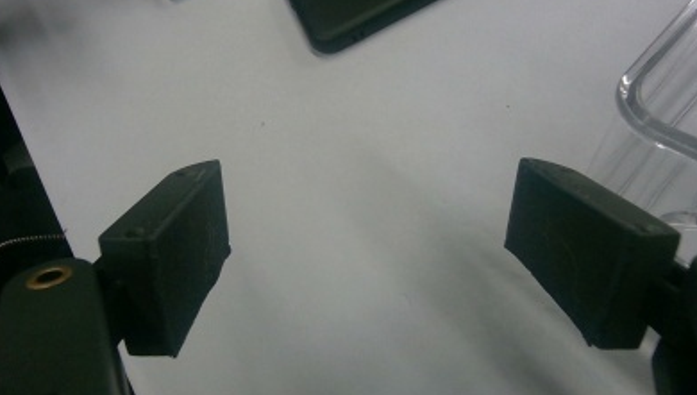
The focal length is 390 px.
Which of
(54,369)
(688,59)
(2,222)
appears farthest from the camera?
(2,222)

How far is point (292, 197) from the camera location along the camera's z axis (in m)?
0.170

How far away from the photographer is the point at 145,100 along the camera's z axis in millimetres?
226

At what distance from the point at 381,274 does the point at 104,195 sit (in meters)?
0.157

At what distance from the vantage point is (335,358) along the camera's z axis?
138 millimetres

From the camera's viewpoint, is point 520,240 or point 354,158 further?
point 354,158

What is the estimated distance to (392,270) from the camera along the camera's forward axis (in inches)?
5.70

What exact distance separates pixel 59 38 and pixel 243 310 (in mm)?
276

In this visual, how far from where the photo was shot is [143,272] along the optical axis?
0.068 metres

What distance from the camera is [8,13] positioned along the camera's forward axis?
1.076 feet

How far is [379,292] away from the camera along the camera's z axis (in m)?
0.143

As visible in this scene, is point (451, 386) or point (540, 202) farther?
point (451, 386)

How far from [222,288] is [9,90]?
0.833 feet

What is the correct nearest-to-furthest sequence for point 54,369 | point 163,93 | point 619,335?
point 54,369 < point 619,335 < point 163,93

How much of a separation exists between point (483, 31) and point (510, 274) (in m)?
0.112

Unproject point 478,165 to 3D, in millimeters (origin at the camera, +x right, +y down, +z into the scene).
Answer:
(50, -13, 152)

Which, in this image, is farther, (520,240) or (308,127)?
(308,127)

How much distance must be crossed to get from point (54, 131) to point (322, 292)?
213 millimetres

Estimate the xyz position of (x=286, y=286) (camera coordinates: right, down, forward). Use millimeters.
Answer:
(-24, 35, 154)

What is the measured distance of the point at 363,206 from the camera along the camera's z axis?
0.159 metres

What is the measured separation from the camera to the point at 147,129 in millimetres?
215

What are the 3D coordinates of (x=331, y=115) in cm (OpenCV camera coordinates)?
(-0.8, -3.9, 18.2)

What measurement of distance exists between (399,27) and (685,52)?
0.115m
